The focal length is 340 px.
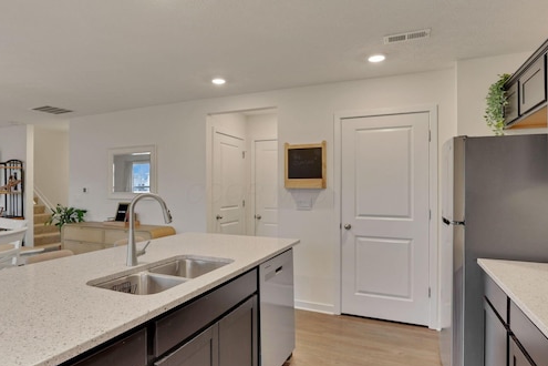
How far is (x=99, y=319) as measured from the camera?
3.49 feet

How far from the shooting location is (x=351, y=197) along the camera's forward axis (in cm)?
358

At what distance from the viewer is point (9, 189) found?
5974mm

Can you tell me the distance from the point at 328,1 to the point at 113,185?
4.11 m

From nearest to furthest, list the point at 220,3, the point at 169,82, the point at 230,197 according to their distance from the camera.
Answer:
the point at 220,3 < the point at 169,82 < the point at 230,197

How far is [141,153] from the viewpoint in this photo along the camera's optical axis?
15.4 feet

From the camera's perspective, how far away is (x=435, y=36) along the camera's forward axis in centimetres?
259

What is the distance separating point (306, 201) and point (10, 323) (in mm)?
2997

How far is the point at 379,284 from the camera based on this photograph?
3.46 m

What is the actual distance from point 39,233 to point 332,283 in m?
5.84

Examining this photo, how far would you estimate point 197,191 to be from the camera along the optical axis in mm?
4328

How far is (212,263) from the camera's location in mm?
2077

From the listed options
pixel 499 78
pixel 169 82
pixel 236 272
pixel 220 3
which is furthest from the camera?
pixel 169 82

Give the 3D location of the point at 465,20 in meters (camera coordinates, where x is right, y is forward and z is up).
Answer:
(1.28, 2.37, 1.08)

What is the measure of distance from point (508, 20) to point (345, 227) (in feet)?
6.99

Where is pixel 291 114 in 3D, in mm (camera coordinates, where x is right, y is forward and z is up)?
(191, 3851, 766)

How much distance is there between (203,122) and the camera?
4299mm

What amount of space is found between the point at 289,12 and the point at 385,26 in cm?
71

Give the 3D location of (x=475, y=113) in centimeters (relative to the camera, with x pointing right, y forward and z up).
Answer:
(175, 307, 60)

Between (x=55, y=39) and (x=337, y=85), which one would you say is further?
(x=337, y=85)

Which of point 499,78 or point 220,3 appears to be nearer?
point 220,3

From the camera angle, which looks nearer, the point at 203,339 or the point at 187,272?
the point at 203,339

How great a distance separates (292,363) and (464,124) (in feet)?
8.18
